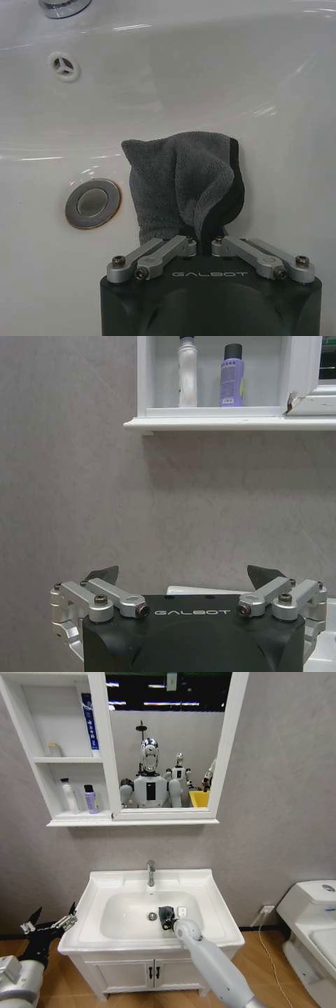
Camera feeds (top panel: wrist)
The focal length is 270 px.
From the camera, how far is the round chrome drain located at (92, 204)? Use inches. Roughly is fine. 11in
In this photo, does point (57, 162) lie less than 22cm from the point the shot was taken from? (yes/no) no
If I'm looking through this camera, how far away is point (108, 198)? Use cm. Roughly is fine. 28cm
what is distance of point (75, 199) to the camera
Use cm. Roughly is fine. 29cm
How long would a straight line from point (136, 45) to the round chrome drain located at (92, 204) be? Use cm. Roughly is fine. 16cm
